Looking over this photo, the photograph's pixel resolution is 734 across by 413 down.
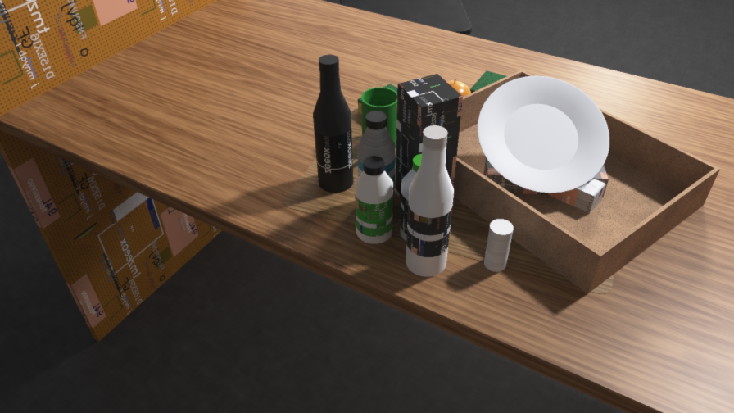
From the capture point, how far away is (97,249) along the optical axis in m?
1.574

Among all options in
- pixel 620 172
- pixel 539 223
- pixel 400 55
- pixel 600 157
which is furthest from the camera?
pixel 400 55

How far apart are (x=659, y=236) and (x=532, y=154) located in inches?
9.06

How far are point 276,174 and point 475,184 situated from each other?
34.7cm

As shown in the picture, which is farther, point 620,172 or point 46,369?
point 46,369

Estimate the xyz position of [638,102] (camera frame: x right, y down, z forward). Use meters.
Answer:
(0.544, -0.208, 1.237)

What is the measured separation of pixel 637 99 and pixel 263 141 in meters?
0.752

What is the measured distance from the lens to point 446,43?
4.723 ft

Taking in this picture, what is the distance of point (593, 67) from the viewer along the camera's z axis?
1346 millimetres

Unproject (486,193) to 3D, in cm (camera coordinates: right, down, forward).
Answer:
(18.4, -2.0, 95.3)

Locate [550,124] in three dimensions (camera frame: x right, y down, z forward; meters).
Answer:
(0.306, -0.138, 1.033)

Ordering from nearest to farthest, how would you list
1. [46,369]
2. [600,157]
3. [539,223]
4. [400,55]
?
[539,223] < [600,157] < [400,55] < [46,369]

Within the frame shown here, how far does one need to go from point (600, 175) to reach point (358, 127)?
44.8 cm

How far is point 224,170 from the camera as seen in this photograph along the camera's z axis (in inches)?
42.91

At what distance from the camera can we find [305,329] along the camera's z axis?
67.26 inches

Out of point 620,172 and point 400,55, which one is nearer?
point 620,172

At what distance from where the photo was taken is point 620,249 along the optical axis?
33.57 inches

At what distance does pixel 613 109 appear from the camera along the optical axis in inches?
48.04

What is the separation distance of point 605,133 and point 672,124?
256 mm

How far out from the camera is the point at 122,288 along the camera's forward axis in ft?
5.573

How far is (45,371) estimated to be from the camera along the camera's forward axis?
5.308 ft

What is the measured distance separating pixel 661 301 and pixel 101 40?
123.4 centimetres

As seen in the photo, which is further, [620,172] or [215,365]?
[215,365]
